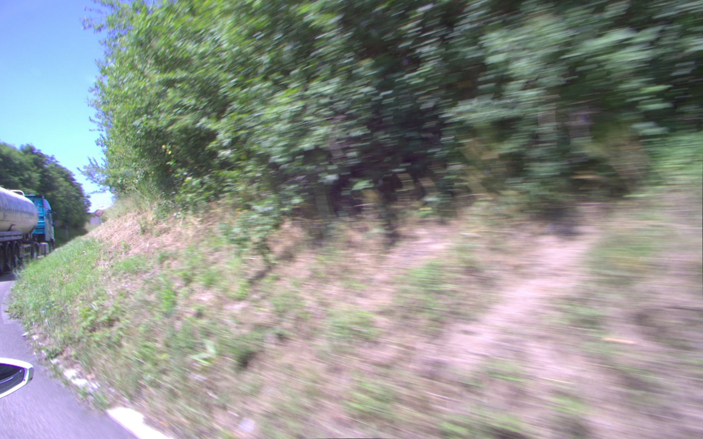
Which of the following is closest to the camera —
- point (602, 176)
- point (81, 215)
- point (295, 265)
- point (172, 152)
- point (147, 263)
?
point (602, 176)

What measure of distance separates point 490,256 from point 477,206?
2.73ft

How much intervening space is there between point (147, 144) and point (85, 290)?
3.41 metres

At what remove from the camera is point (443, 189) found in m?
3.37

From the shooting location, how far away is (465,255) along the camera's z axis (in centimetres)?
260

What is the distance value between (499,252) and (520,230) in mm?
321

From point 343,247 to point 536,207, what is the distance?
171 cm

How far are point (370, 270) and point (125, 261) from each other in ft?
18.4

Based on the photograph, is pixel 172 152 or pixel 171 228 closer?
pixel 171 228

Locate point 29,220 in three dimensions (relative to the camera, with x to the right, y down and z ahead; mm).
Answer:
(-16484, -282, 18365)

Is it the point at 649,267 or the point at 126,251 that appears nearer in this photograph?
the point at 649,267

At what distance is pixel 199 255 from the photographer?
479cm

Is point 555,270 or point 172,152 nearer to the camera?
point 555,270

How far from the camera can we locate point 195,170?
6.94 meters

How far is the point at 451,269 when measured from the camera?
2.64 m

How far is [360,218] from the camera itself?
367 centimetres

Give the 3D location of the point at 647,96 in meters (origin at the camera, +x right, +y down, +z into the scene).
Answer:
(1.97, -0.84, 2.40)

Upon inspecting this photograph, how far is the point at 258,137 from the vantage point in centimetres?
436

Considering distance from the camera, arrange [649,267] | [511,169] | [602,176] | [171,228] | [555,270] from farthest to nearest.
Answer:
[171,228] → [511,169] → [602,176] → [555,270] → [649,267]

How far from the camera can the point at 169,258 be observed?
18.0 feet

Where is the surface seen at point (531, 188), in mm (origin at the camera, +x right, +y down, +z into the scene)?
(1362, -272, 2722)

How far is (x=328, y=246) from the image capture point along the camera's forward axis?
3.68 m

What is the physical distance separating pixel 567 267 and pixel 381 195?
6.65 ft
